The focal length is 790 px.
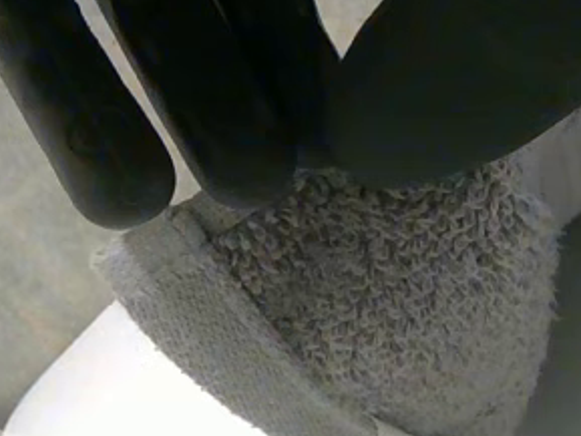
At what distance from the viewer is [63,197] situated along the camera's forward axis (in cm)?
66.7

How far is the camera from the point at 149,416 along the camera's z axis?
0.460 metres

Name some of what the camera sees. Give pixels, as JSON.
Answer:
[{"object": "towel", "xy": [411, 280]}]

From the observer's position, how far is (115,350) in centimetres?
60.0

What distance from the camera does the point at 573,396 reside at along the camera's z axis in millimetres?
208

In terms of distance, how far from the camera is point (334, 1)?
67.7 cm

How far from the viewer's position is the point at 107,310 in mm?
693

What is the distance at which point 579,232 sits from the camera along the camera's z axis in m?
0.246
